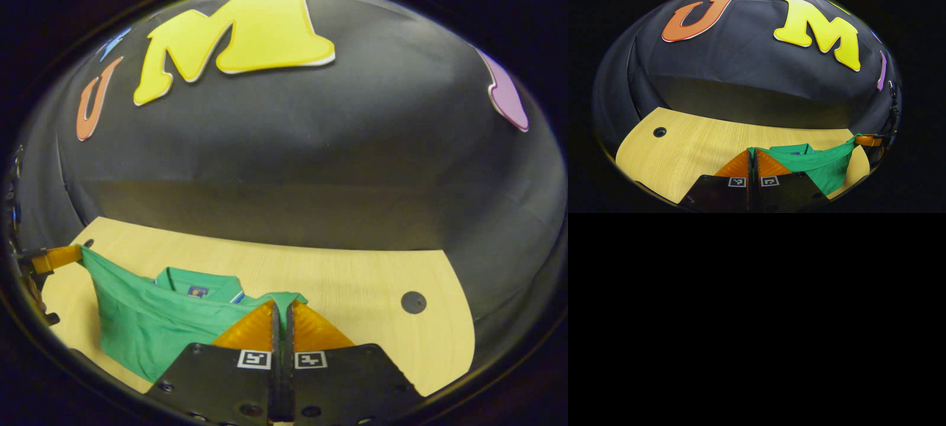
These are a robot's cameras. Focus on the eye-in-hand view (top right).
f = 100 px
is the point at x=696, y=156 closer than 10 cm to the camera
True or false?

false

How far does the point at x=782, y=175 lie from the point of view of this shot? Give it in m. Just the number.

0.056

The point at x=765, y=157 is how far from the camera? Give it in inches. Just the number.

4.1

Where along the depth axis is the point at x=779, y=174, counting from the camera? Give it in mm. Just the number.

63

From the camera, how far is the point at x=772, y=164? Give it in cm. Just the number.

8.5

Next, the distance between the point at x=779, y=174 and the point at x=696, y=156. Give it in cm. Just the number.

26.0

